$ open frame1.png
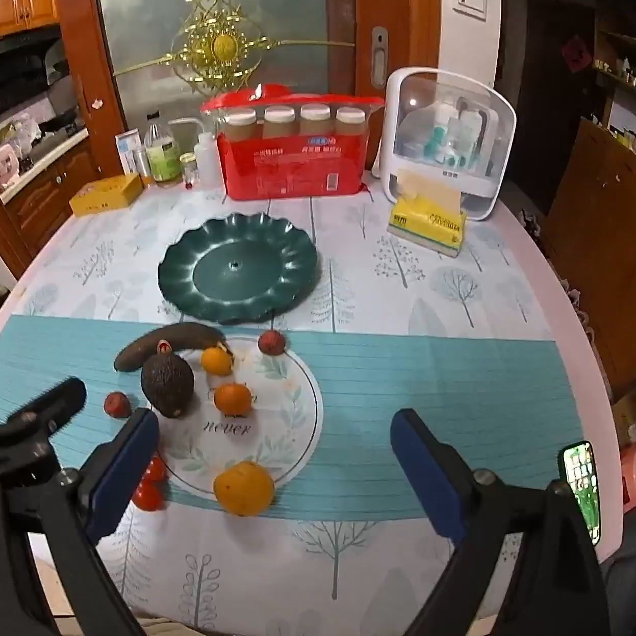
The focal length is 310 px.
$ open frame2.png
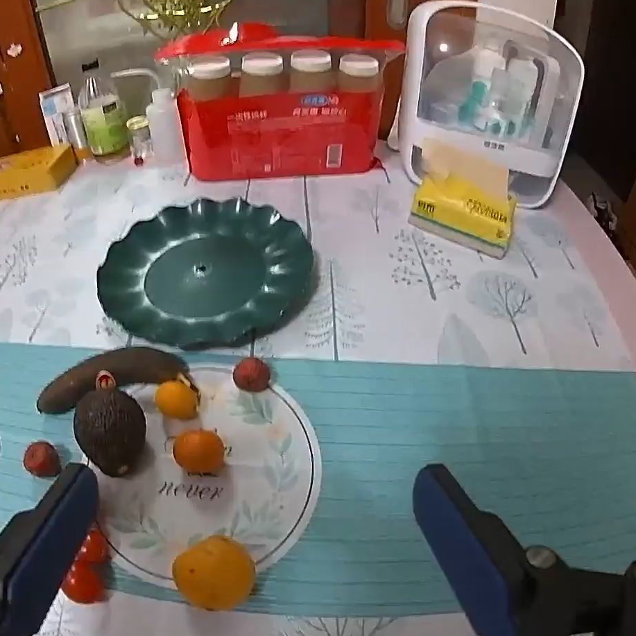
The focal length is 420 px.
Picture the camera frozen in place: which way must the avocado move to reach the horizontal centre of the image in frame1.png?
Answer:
Right.
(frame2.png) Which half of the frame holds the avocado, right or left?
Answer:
Left.
